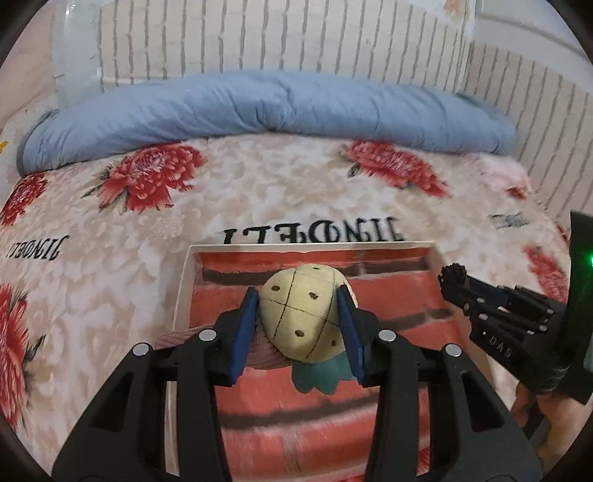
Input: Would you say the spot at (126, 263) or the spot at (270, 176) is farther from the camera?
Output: The spot at (270, 176).
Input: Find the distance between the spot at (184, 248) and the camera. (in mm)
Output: 275 millimetres.
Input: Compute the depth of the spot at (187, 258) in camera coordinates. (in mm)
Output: 226 millimetres.
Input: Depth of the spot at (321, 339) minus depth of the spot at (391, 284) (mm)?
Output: -168 millimetres.
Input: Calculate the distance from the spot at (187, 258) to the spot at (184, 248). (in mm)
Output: 58 millimetres.
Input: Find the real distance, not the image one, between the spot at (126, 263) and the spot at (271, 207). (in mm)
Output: 231 millimetres.
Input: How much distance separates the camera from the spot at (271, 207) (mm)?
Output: 349 millimetres.
